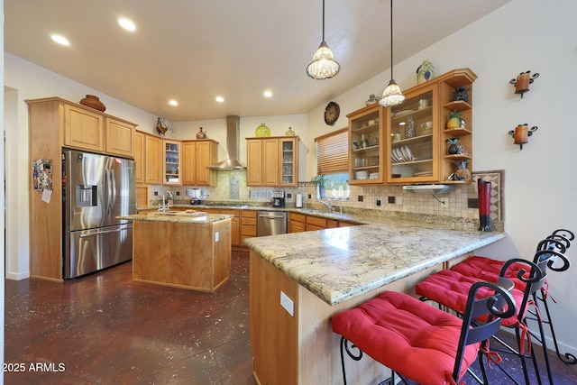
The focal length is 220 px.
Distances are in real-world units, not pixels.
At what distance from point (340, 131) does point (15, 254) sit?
15.5 ft

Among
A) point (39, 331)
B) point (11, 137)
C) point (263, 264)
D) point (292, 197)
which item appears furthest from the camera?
point (292, 197)

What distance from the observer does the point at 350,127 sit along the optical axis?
9.96ft

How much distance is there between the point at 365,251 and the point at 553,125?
1.85 meters

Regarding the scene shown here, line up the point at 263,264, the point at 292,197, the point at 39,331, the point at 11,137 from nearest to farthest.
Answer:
the point at 263,264
the point at 39,331
the point at 11,137
the point at 292,197

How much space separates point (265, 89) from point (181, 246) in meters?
2.61

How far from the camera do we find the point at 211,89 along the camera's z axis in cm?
345

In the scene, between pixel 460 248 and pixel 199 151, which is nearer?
pixel 460 248

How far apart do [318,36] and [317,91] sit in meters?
1.32

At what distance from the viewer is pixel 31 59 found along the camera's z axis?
272 centimetres

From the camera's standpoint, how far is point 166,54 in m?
2.56

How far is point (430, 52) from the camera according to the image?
2.42m

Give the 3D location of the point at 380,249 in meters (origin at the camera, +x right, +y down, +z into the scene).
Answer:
(0.51, 0.32, 1.22)

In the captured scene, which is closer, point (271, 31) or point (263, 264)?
point (263, 264)

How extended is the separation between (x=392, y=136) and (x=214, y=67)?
94.4 inches

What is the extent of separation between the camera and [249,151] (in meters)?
4.53

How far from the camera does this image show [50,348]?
5.27ft

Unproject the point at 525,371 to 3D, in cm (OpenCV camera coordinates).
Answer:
(107, 81, 99)

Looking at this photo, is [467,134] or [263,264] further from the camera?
[467,134]

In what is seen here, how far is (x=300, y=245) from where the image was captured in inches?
49.0

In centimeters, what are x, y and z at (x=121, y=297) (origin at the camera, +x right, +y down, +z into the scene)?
(-181, 113, 235)

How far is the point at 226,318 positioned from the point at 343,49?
306 cm

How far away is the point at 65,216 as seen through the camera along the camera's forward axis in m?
2.75
